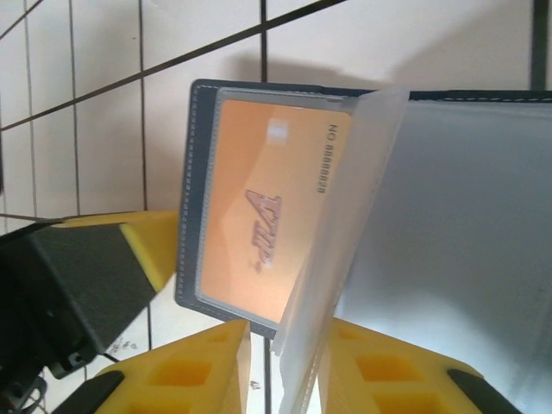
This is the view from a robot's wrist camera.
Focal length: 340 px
* **depth margin the tan-orange credit card at (259, 216) over the spot at (527, 119):** 4.5 centimeters.
* **viewer distance to the stitched navy cover at (191, 172):** 15.1 centimeters.
* **nearest pick (the spot at (265, 396), the spot at (166, 362)):** The spot at (166, 362).
* **less depth (the spot at (127, 143) vs the spot at (272, 247)):** The spot at (272, 247).
* **front-most of the spot at (109, 383), the spot at (530, 64):** The spot at (109, 383).
* **3D distance between the stitched navy cover at (191, 172) and the tan-orange credit card at (259, 216):** 3.8 centimeters.
* **3D dist the spot at (265, 396) to the spot at (127, 143):** 17.7 centimeters.
